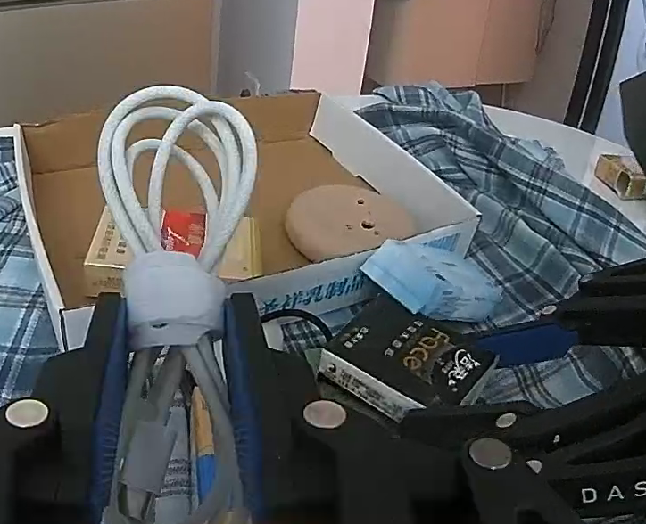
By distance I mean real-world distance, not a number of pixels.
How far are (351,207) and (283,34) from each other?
111.3cm

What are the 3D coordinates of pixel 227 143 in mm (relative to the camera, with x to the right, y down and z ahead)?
(-23, -29, 130)

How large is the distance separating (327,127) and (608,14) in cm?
184.1

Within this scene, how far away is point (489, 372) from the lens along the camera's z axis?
22.6cm

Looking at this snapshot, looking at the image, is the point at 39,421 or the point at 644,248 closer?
the point at 39,421

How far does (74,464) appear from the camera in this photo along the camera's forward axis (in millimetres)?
71

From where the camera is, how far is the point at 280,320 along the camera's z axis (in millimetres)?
272

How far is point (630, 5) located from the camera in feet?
5.400

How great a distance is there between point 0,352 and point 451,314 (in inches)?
8.46

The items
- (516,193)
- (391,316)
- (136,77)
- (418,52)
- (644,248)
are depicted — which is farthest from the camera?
(418,52)

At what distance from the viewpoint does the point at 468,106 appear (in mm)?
503

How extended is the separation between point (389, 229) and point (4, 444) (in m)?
0.282

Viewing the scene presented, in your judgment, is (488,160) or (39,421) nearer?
(39,421)

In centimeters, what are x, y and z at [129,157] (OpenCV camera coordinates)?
(-4.8, -2.6, 12.9)

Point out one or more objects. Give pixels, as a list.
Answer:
- coiled white cable (178,173)

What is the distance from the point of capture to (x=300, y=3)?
122.2cm

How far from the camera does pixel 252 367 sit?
98 mm

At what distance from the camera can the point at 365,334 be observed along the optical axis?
0.231 metres
